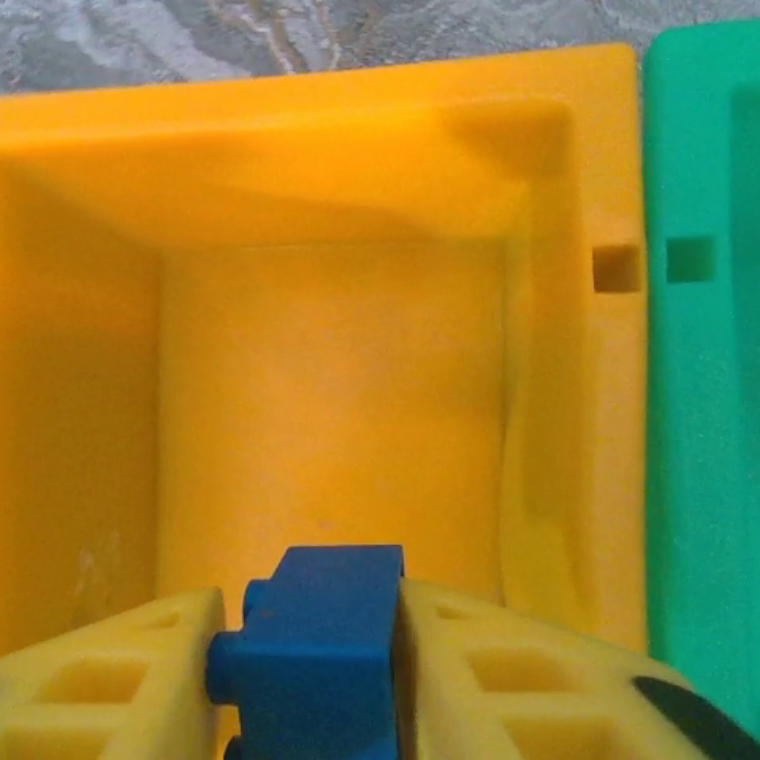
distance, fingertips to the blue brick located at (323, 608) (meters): 0.013
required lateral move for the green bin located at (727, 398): right
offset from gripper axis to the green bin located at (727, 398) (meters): right 0.059, up 0.033
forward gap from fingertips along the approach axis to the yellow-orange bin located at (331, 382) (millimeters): 87
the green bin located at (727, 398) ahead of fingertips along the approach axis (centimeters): 0.8
